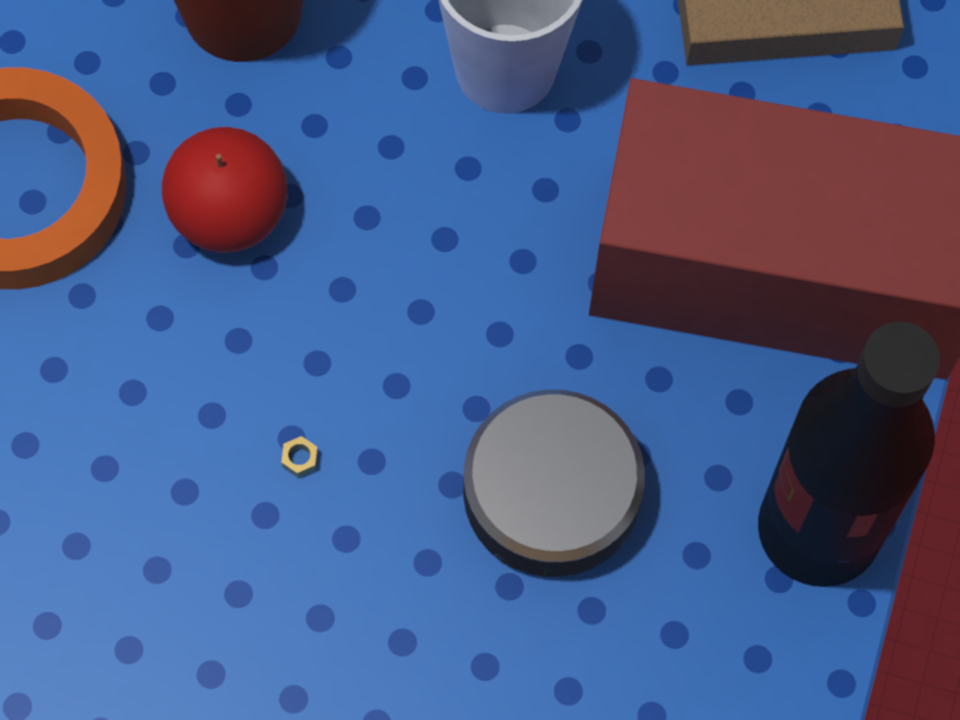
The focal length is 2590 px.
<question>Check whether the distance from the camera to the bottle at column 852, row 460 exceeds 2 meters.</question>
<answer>no</answer>
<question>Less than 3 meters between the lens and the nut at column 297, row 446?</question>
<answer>yes</answer>
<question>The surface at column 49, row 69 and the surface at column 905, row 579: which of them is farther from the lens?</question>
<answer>the surface at column 905, row 579</answer>
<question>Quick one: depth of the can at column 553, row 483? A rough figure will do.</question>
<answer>1.2 meters</answer>
